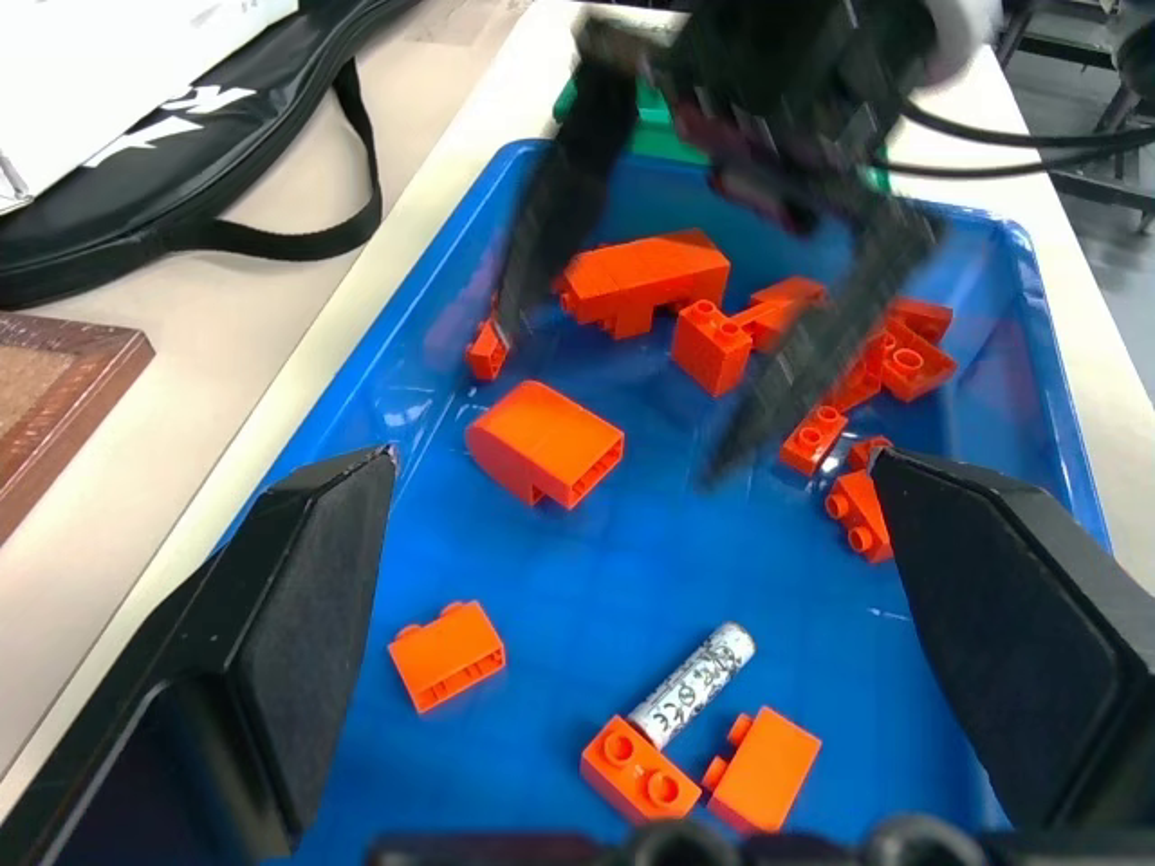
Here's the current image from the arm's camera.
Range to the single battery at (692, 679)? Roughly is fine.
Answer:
20 centimeters
